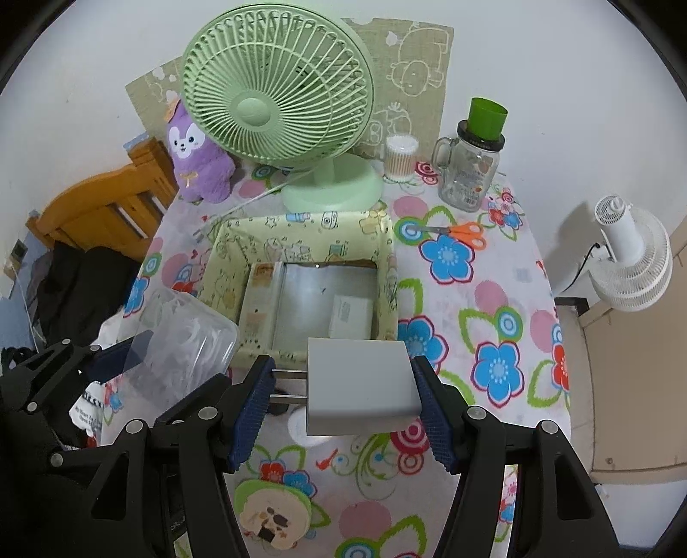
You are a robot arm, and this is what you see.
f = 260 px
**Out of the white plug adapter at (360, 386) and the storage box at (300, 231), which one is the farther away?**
The storage box

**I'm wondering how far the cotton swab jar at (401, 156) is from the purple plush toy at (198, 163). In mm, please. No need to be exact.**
345 millimetres

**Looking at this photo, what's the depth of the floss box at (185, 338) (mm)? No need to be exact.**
127 millimetres

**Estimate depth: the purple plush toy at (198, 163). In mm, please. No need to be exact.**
368 millimetres

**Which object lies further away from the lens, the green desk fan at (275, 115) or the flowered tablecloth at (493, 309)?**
The flowered tablecloth

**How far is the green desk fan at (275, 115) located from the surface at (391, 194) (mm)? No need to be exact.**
259 millimetres

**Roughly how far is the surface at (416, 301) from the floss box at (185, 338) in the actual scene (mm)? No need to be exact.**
270 millimetres

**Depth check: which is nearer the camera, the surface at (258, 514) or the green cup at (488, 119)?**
The surface at (258, 514)

